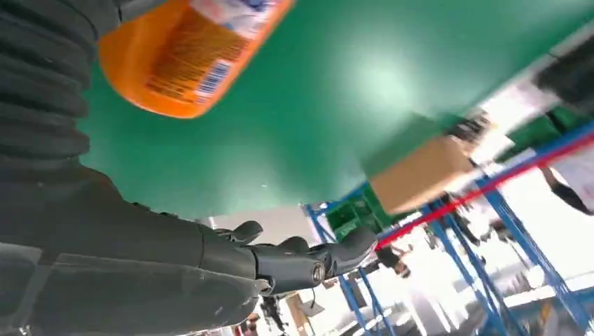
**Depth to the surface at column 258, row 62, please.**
302 mm, roughly.

